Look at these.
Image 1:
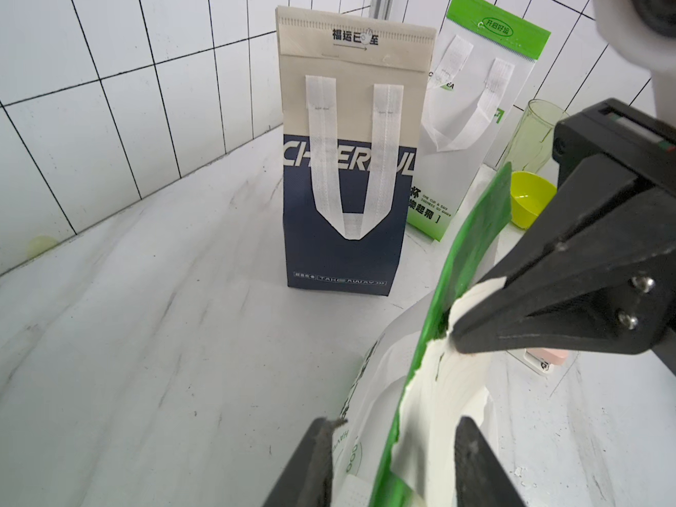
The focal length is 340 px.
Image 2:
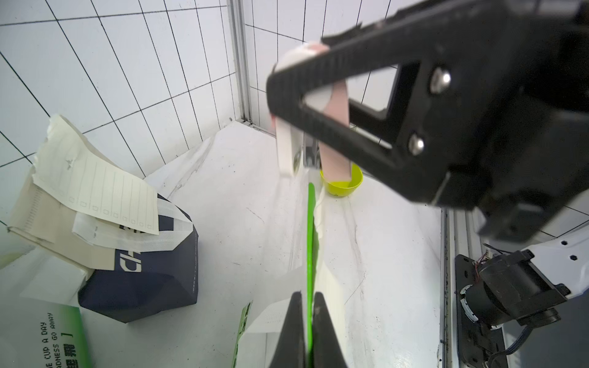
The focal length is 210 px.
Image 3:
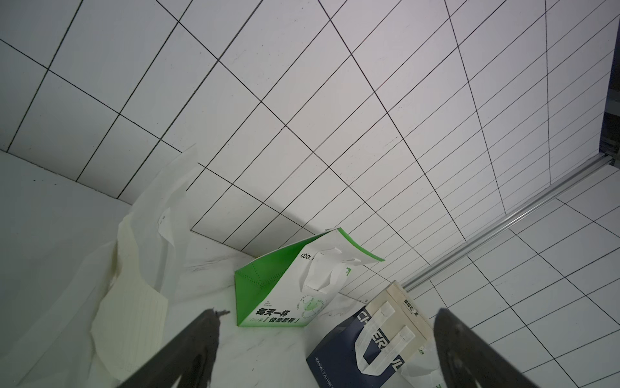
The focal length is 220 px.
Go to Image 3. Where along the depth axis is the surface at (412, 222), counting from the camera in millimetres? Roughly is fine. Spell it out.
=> six hundred eighty millimetres
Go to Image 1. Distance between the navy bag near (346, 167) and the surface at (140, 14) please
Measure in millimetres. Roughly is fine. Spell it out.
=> two hundred fifty-nine millimetres
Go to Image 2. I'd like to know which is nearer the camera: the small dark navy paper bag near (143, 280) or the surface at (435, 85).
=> the surface at (435, 85)
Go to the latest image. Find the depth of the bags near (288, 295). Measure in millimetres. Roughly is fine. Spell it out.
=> four hundred thirty-one millimetres
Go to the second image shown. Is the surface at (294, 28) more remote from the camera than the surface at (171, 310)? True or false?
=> true
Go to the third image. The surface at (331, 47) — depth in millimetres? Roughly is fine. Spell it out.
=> three hundred sixty millimetres
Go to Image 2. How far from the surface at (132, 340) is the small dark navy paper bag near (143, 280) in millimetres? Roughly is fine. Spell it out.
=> one hundred thirty-four millimetres
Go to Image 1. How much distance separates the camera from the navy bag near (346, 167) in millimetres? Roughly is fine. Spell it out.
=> three hundred thirteen millimetres
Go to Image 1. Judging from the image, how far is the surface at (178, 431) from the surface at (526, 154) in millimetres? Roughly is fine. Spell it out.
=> five hundred ninety millimetres
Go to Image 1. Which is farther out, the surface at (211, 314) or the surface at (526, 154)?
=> the surface at (526, 154)
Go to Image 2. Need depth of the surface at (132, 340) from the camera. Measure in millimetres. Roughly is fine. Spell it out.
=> two hundred ninety-eight millimetres
